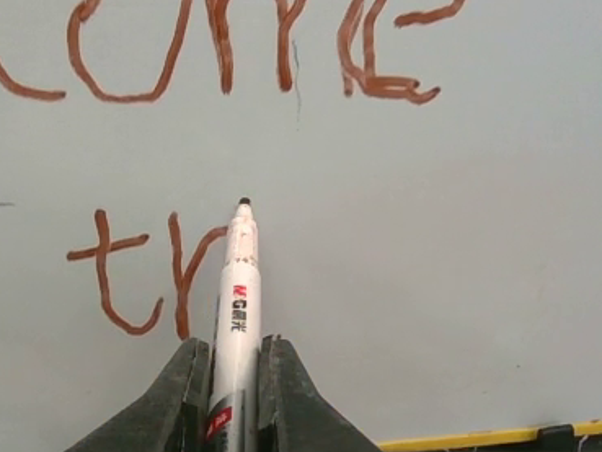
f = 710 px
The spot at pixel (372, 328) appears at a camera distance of 23.4 centimetres.
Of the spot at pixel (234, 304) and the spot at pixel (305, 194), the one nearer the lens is the spot at pixel (234, 304).
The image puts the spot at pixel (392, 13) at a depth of 19.4 centimetres.
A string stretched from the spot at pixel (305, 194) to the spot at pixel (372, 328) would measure 5.4 centimetres.
